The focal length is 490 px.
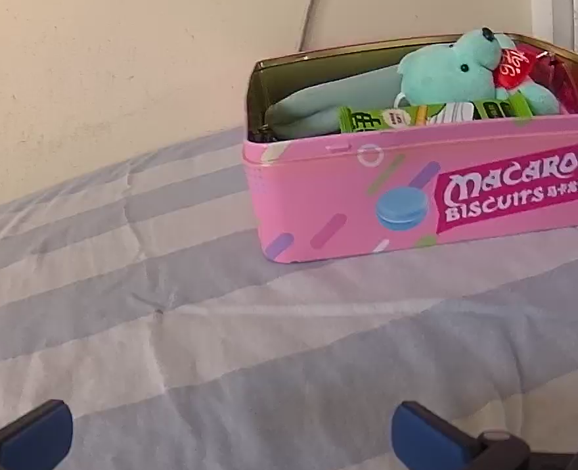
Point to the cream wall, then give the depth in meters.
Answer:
[44,32], 0.416 meters

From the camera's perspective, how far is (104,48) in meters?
0.447

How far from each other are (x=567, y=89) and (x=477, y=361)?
270 millimetres

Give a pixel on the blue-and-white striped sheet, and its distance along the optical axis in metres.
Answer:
[175,342], 0.231 metres

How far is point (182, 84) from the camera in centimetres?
49.2

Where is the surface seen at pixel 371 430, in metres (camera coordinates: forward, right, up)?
(0.173, 0.033, -0.072)

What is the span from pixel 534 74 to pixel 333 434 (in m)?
0.337

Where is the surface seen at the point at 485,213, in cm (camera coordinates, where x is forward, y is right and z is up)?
(25.4, 10.7, 1.4)

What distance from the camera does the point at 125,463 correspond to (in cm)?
17.2

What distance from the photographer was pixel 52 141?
46.9 centimetres

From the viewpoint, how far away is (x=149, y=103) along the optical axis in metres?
0.490

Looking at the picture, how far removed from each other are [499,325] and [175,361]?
0.496 ft

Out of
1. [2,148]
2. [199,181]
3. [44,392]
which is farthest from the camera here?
[2,148]

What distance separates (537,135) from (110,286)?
0.847 ft

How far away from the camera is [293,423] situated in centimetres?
18.0

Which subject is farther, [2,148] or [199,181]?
[2,148]

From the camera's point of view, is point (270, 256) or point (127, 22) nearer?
point (270, 256)

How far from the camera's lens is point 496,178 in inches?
9.58

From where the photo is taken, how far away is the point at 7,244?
366mm
